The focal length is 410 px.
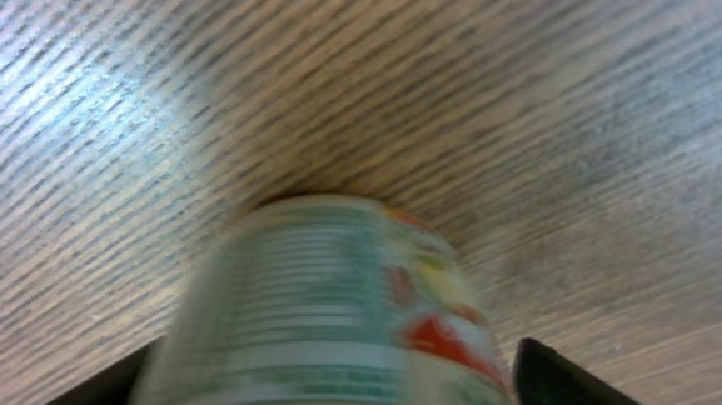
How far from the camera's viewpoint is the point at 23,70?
7.2 centimetres

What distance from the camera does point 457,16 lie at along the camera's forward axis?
0.235 ft

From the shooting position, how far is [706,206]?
0.095m

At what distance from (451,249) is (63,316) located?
4.01 inches

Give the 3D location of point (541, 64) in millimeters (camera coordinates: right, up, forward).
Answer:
(33, 26, 76)

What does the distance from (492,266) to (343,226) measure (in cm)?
4.5

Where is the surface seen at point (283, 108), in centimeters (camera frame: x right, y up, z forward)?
(-1.5, 1.8, 7.8)

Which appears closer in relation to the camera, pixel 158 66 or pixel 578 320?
pixel 158 66

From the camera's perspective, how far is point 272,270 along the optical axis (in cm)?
6.8

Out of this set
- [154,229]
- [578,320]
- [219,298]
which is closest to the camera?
[219,298]

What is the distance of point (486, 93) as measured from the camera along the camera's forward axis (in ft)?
0.259

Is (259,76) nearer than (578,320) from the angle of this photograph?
Yes

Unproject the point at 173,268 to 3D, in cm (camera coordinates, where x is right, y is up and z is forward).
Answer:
(-4.6, -1.6, 9.7)

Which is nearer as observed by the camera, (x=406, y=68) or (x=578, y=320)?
(x=406, y=68)

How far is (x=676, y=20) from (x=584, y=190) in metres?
0.035

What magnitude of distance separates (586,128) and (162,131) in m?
0.085

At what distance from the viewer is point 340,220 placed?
78mm

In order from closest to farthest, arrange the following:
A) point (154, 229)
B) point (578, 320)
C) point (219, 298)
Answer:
1. point (219, 298)
2. point (154, 229)
3. point (578, 320)

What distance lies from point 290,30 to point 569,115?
0.185ft

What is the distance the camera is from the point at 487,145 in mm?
84

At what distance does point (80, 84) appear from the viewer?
0.074 metres

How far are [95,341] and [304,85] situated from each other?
0.093 m

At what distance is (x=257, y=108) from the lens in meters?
0.078
